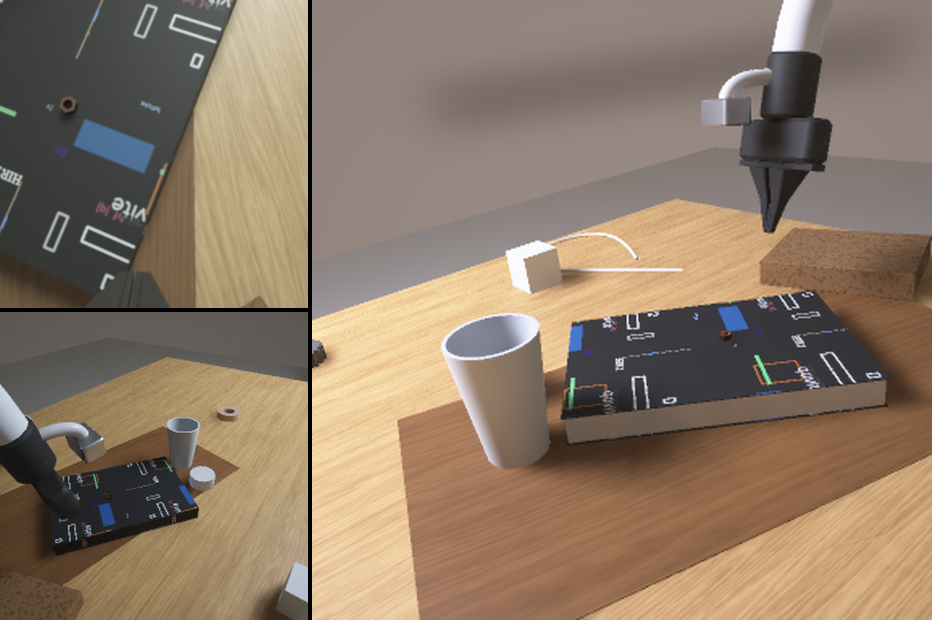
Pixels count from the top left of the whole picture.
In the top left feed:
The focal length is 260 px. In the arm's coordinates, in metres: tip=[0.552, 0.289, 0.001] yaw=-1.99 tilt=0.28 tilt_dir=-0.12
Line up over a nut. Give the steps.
Nut: pixel (65, 102)
Where the gripper would land: (158, 236)
Gap right in the picture ≈ -0.060 m
Gap up in the picture ≈ 0.090 m
Picture right, in the arm's axes = (cos(yaw), sin(yaw)) = (cos(-1.99), sin(-1.99)) = (-0.407, -0.913)
Picture up, in the arm's axes = (-sin(yaw), cos(yaw)) = (0.913, -0.407)
Move = gap right × picture right + gap up × picture up = -0.060 × (-0.407, -0.913) + 0.090 × (0.913, -0.407) = (0.107, 0.018) m
Target = tip + move = (0.552, 0.289) + (0.107, 0.018) = (0.659, 0.307) m
Length of the move = √(0.107² + 0.018²) = 0.109 m
Lined up to begin with (within 0.02 m)? 0.109 ≥ 0.02, so no
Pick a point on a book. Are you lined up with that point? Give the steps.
Book: pixel (87, 157)
Where the gripper would land: (158, 236)
Gap right in the picture ≈ -0.045 m
Gap up in the picture ≈ 0.053 m
Picture right, in the arm's axes = (cos(yaw), sin(yaw)) = (cos(-1.99), sin(-1.99)) = (-0.407, -0.913)
Picture up, in the arm's axes = (-sin(yaw), cos(yaw)) = (0.913, -0.407)
Move = gap right × picture right + gap up × picture up = -0.045 × (-0.407, -0.913) + 0.053 × (0.913, -0.407) = (0.067, 0.020) m
Target = tip + move = (0.552, 0.289) + (0.067, 0.020) = (0.619, 0.309) m
Length of the move = √(0.067² + 0.020²) = 0.070 m
Lined up (within 0.02 m)? 0.070 ≥ 0.02, so no
